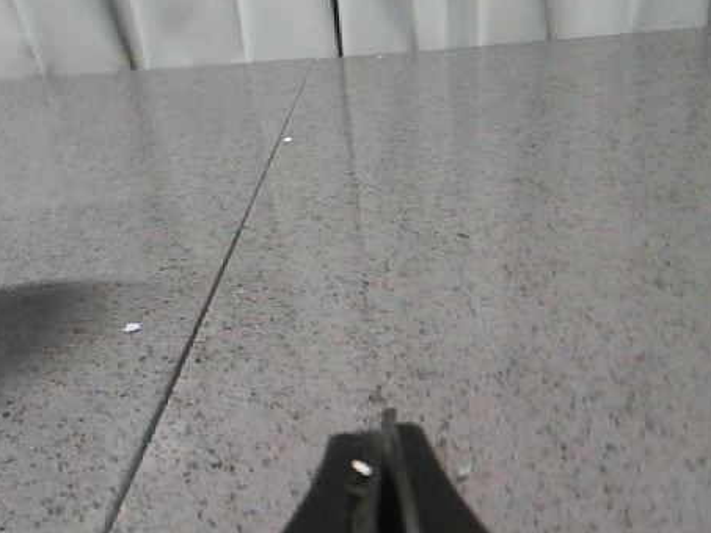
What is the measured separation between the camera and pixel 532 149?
1.609ft

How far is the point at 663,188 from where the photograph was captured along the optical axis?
425mm

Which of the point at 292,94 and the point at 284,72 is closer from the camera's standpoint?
the point at 292,94

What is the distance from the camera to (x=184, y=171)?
1.698 ft

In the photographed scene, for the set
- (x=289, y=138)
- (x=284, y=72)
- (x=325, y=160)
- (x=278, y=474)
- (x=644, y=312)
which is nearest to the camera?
(x=278, y=474)

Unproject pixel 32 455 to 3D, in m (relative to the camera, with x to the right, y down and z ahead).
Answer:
(-0.121, 0.071, 0.291)

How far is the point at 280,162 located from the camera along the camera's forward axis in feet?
1.70

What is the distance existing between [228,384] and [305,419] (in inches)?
1.62

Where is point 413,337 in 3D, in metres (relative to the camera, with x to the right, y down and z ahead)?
(0.025, 0.030, 0.328)

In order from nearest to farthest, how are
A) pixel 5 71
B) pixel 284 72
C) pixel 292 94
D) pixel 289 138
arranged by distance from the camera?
pixel 289 138 → pixel 292 94 → pixel 284 72 → pixel 5 71

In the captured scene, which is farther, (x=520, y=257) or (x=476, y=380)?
(x=520, y=257)

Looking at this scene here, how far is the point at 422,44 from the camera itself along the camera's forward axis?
2.373ft

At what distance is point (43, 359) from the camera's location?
344 millimetres

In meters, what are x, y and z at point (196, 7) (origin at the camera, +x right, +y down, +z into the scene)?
(-0.147, -0.241, 0.728)

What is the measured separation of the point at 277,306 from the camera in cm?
36.1

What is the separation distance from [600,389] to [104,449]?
0.612ft

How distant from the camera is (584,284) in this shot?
0.35 metres

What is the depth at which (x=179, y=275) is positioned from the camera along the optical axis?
15.63 inches

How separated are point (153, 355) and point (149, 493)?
83mm

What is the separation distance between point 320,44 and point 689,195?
41.4 cm

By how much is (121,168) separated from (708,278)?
37.7cm

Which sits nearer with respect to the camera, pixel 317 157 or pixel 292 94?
pixel 317 157

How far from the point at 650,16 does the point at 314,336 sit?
0.51m
